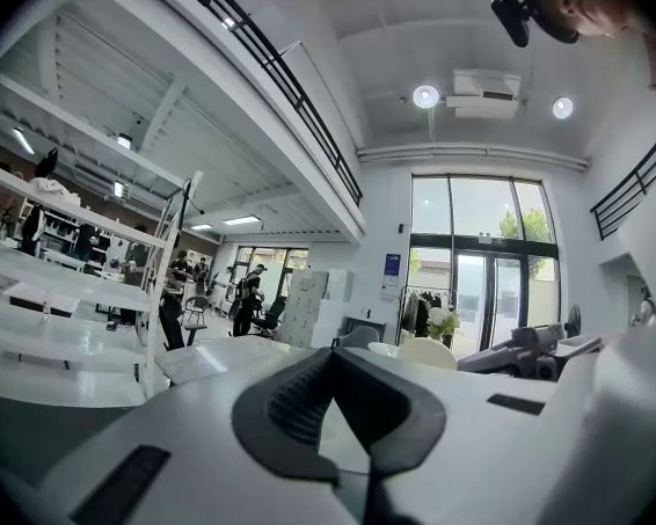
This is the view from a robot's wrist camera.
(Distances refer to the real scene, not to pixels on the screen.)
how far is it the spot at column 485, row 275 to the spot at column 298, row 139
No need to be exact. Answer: about 4.0 meters
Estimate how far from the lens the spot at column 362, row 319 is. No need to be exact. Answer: about 3.3 meters
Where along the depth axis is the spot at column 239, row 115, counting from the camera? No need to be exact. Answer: about 1.2 meters
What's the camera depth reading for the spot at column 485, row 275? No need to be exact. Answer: about 2.9 meters
